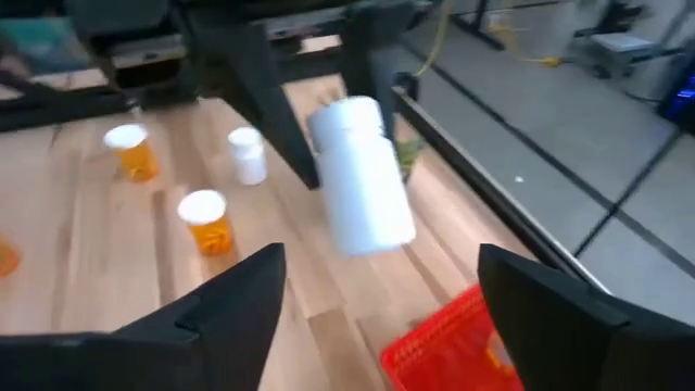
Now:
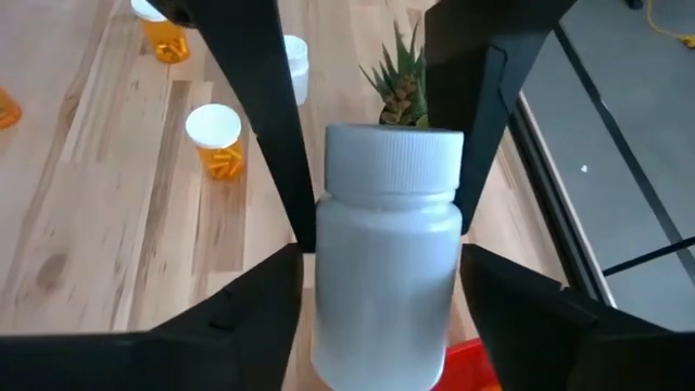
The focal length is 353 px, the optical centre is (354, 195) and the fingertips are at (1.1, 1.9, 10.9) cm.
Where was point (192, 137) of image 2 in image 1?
[186, 218]
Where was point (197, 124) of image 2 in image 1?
[188, 209]
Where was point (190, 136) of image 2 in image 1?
[184, 218]
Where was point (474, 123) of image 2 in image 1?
[376, 94]
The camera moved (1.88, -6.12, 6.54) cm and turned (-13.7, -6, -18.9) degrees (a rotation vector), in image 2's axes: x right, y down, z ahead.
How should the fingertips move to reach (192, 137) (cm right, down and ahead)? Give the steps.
Match in image 1: (186, 218)
Lens distortion: small
With the camera's turn undone = (186, 218) rotated by (13.7, 6, 18.9) degrees = (240, 86)
Shift in y = 86 - 137 = -51 px
Pixels from centre = 86 - 195 = -109 px
Depth = (focal length · move down - pixels from centre · move ahead) / shift = (353 · (-6.12) - (-109) · 6.54) / (-51) = (-2160.36 - (-712.86)) / (-51) = -1447.5 / (-51) = 28.4 cm
Right of the camera = (x - centre x) · depth / focal length = (192 - 354) · 28.4 / 353 = -13.0 cm
Down from the camera = (y - centre y) · depth / focal length = (137 - 195) · 28.4 / 353 = -4.7 cm
Offset = (right, down, depth) - fingertips = (-13.0, -4.7, 28.4) - (1.1, 1.9, 10.9) = (-14.1, -6.6, 17.5) cm
If I closed now, would that point be between the fingertips? no
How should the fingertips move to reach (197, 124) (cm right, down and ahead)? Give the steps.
Match in image 1: (188, 209)
Lens distortion: small
With the camera's turn undone = (188, 209) rotated by (13.7, 6, 18.9) degrees = (244, 77)
Shift in x = 244 - 197 = 47 px
Pixels from centre = 244 - 354 = -110 px
Depth = (focal length · move right - pixels from centre · move ahead) / shift = (353 · 1.88 - (-110) · 6.54) / 47 = (663.64 - (-719.4)) / 47 = 1383.04 / 47 = 29.4 cm
Right of the camera = (x - centre x) · depth / focal length = (197 - 354) · 29.4 / 353 = -13.1 cm
Down from the camera = (y - centre y) · depth / focal length = (124 - 195) · 29.4 / 353 = -5.9 cm
Offset = (right, down, depth) - fingertips = (-13.1, -5.9, 29.4) - (1.1, 1.9, 10.9) = (-14.2, -7.8, 18.5) cm
If I closed now, would that point be between the fingertips? no
